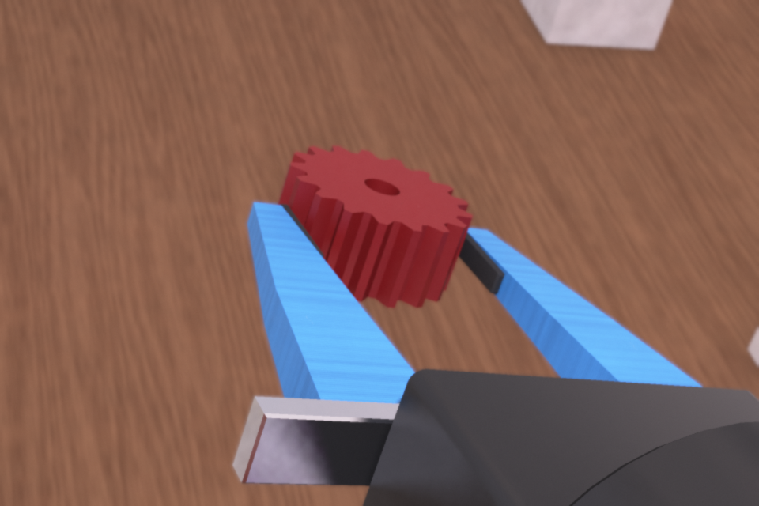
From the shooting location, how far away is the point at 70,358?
1779 millimetres

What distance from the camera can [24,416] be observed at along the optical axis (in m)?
1.690

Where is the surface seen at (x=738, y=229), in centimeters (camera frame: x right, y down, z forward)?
(56.1, -3.6, 231.2)

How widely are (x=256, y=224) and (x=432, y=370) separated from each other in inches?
3.34

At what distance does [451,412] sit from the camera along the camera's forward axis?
235mm

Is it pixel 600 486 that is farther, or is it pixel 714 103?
pixel 714 103

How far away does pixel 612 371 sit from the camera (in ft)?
0.976

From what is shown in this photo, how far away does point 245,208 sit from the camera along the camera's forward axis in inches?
82.17

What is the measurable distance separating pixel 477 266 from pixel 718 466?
0.136 m

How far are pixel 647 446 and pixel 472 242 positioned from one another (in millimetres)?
109

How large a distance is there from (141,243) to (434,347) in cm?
41.6

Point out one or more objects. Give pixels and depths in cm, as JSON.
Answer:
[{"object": "gear", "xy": [378, 223], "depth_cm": 31.9}]

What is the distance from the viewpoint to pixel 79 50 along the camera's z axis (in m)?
2.319

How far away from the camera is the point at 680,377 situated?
305mm

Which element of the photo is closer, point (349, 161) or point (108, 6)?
point (349, 161)

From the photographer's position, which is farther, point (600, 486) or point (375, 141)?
point (375, 141)

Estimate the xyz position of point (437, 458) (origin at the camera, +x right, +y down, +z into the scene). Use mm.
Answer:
(9, 32, 234)

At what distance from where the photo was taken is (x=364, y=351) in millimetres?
272
